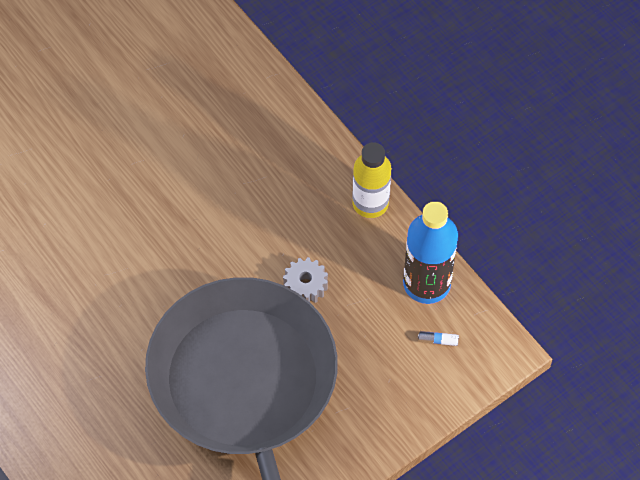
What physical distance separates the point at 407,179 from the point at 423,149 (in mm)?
72

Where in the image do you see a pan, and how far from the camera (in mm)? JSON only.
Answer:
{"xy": [242, 367], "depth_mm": 2496}

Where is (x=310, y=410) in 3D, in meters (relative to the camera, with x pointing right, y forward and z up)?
(-0.012, 2.456, -0.212)

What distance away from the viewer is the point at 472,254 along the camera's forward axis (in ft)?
11.847

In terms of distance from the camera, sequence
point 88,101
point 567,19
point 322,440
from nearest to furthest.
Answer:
1. point 322,440
2. point 88,101
3. point 567,19

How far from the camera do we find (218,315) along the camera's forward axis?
2.529 metres

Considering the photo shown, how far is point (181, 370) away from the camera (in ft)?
8.182

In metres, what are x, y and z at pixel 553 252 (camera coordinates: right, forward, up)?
(0.428, 3.613, -0.023)

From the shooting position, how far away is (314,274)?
253.6cm

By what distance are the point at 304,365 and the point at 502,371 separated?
0.251 m

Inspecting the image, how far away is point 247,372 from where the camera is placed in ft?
8.179

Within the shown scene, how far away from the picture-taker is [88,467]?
243.8cm

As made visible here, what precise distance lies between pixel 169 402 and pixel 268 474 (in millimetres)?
170

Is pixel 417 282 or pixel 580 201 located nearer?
pixel 417 282

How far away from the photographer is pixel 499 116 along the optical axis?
374.5cm

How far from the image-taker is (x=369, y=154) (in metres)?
2.491

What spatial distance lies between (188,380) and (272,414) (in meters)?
0.116

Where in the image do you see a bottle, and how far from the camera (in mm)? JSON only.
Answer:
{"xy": [371, 181], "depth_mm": 2514}
